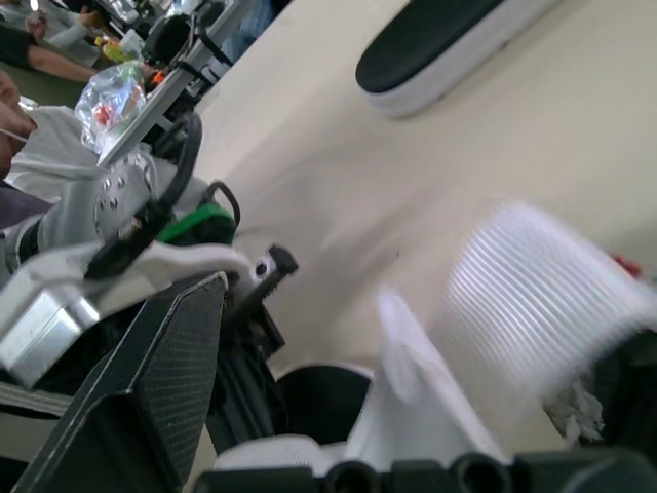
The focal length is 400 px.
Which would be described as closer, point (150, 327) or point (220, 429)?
point (150, 327)

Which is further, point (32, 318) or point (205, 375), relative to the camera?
point (32, 318)

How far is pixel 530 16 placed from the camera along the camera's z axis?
8.34 inches

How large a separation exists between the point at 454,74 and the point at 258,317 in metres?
0.174

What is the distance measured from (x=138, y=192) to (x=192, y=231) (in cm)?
4.0

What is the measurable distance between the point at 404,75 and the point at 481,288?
0.594ft

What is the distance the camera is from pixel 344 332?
206mm

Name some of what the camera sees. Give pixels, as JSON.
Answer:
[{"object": "white strap", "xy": [529, 307]}]

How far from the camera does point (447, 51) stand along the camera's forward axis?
0.223m

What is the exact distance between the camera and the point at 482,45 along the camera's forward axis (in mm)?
220

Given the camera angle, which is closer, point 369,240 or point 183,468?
point 183,468

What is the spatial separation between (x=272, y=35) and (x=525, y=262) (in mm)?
589

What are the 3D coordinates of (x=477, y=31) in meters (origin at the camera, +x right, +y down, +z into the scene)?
(0.080, -0.119, 0.216)

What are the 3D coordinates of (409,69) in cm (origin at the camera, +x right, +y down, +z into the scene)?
(4.6, -10.6, 23.5)

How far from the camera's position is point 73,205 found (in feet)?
0.765

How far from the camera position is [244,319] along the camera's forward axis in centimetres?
17.2

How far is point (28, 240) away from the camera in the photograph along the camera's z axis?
25.4 cm

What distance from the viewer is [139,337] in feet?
0.227
